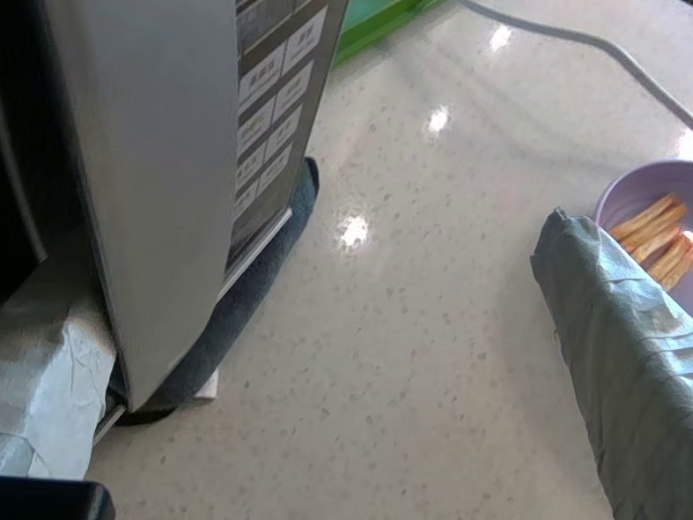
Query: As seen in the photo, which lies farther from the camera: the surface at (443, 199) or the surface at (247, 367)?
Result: the surface at (443, 199)
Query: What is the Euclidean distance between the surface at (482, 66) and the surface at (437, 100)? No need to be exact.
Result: 60 millimetres
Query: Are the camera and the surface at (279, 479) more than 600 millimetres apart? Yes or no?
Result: no
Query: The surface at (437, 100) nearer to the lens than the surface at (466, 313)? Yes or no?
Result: no
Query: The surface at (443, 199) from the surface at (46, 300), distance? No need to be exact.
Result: 288 millimetres
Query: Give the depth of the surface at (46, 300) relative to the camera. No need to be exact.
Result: 90 millimetres
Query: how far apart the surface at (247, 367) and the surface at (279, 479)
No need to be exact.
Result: 53 millimetres
